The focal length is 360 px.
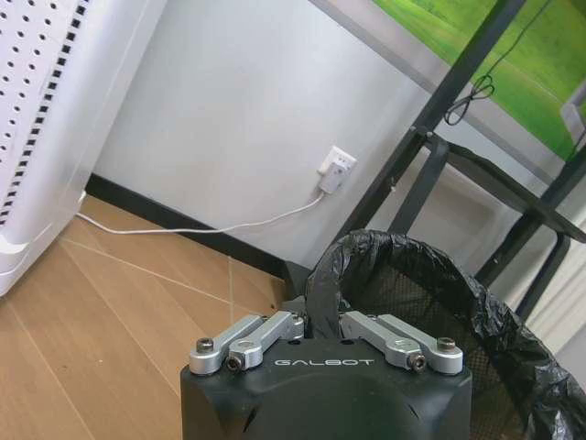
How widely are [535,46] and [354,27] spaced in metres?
0.52

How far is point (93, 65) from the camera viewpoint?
0.40 metres

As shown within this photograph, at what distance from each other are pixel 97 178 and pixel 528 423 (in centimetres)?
98.4

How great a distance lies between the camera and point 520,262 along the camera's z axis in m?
1.18

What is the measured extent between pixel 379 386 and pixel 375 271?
15.2 cm

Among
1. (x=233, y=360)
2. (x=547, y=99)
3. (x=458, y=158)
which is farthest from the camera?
(x=547, y=99)

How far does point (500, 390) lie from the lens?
0.26 meters

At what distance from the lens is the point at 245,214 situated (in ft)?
3.42

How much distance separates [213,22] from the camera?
834 mm

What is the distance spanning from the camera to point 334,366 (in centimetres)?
13.9

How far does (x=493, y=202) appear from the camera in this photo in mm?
1178

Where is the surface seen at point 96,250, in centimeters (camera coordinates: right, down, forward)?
(-42.4, 5.4, 76.9)

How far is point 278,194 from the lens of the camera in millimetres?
1035

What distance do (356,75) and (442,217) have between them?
0.53 m

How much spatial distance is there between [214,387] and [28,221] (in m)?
0.46

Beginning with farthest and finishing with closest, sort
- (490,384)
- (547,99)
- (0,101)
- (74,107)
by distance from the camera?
(547,99) → (74,107) → (0,101) → (490,384)

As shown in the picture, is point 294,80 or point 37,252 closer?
point 37,252

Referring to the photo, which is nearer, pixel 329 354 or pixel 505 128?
pixel 329 354

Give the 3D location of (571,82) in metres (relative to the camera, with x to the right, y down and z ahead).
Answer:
(0.812, -0.418, 1.052)

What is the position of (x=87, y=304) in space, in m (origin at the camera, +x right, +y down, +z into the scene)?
(-0.365, 0.140, 0.632)

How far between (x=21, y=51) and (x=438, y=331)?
0.47 meters

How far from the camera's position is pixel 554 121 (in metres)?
1.09

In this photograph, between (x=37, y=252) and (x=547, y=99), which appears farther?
(x=547, y=99)
